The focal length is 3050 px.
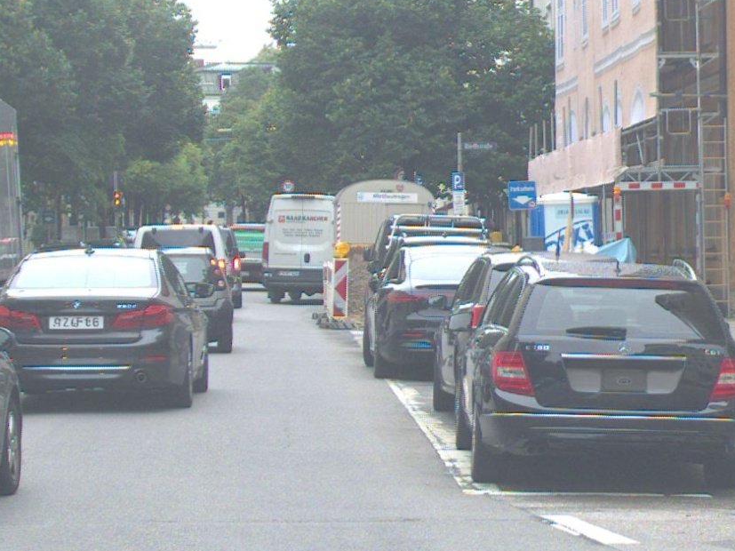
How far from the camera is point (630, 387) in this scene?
61.1 ft

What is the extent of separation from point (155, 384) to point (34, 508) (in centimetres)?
886

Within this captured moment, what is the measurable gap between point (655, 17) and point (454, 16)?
21429 mm

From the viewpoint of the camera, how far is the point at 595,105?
7157 cm

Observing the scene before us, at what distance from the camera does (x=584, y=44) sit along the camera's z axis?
7256cm

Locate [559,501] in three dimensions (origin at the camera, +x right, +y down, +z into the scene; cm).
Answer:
(117, 136, 1845)

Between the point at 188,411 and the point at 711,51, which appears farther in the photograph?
the point at 711,51

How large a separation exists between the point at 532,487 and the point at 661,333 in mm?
1389

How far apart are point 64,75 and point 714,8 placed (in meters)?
13.4

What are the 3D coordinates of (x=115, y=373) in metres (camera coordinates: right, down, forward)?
(-2.18, 0.85, 26.49)

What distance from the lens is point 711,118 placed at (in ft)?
183

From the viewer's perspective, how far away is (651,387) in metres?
18.6

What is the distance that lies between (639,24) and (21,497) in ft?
142

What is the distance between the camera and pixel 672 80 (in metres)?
55.6

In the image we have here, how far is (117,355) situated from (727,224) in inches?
1126

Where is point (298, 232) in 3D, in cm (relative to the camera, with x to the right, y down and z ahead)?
(-167, -104, 7398)

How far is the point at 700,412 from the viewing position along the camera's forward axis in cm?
1875

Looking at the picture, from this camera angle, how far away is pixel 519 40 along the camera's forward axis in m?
79.9

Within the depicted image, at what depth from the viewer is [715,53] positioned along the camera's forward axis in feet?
177
